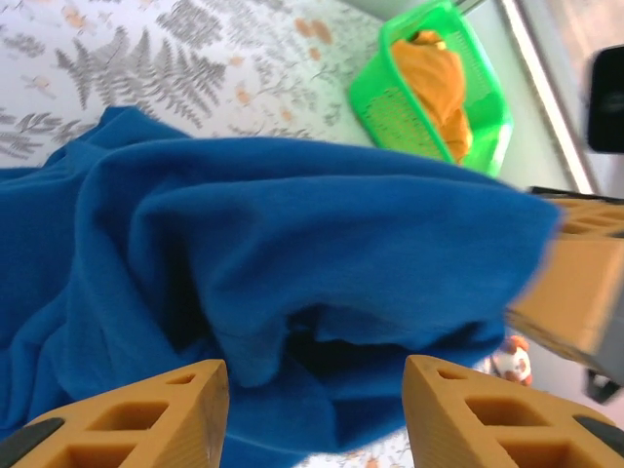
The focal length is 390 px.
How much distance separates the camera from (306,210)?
0.326ft

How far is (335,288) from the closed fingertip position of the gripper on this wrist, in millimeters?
24

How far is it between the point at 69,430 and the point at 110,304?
0.218 ft

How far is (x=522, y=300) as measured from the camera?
0.372 ft

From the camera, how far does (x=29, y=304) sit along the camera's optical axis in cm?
20.3

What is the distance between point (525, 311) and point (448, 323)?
2.5cm

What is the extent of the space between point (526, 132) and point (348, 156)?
2.490 ft

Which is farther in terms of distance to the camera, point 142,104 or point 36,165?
point 142,104

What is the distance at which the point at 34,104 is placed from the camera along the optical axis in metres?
0.27

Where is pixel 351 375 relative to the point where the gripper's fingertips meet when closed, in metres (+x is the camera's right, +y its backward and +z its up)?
(0.013, -0.034, -0.012)

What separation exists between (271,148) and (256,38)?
39.1 cm

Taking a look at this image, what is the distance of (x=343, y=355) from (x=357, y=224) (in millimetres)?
53

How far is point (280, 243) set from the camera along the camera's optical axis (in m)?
0.10

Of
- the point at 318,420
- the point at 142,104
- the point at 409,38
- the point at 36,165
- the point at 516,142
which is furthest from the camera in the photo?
the point at 516,142

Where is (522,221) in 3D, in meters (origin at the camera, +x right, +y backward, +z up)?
(0.058, -0.103, 0.003)

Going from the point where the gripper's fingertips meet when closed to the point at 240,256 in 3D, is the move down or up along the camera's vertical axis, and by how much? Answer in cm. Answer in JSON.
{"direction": "up", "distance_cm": 2.9}

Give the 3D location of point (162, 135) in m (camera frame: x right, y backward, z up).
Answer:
(-0.112, -0.294, 0.076)

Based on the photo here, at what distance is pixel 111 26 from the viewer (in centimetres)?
32.3

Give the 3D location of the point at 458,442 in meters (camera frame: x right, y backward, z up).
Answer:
(0.024, -0.061, -0.034)

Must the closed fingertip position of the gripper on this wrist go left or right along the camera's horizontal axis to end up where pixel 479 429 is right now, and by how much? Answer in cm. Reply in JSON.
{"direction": "right", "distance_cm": 2.5}

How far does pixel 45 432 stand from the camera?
0.06 m

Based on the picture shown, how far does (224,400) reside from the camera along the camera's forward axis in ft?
0.30

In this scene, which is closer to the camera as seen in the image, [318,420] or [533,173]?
[318,420]

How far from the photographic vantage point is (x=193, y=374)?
0.270ft

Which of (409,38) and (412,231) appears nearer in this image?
(412,231)

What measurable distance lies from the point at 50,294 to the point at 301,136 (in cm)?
31.3

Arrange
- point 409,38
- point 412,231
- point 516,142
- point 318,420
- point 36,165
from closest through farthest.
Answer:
point 412,231 → point 318,420 → point 36,165 → point 409,38 → point 516,142
